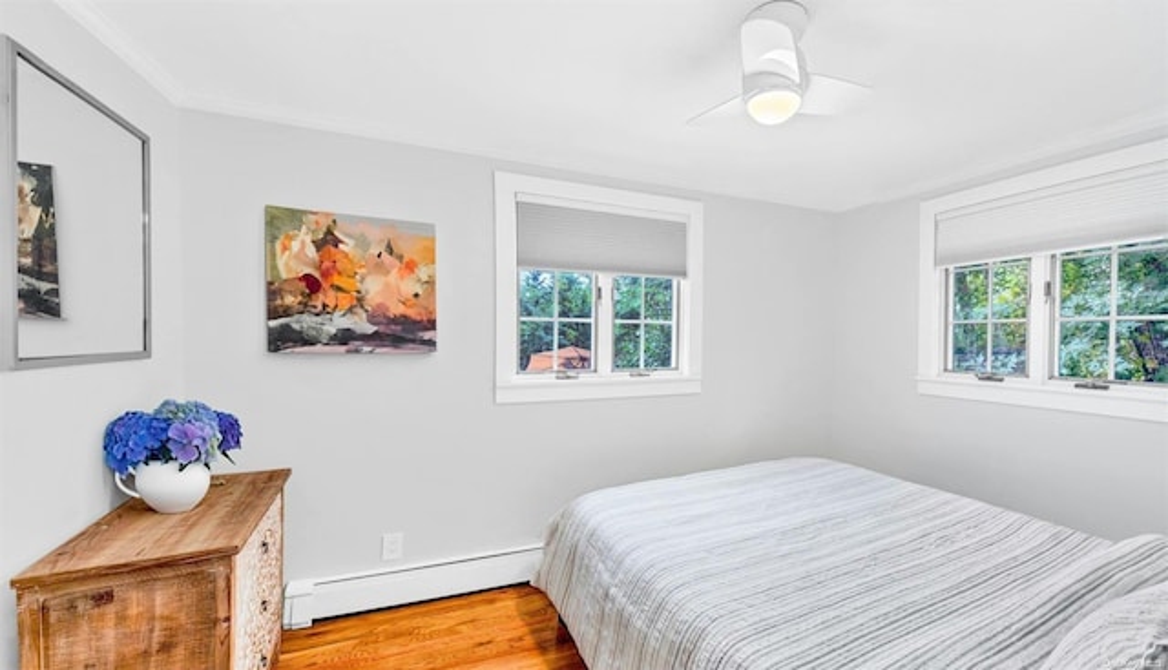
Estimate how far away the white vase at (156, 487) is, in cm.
152.9
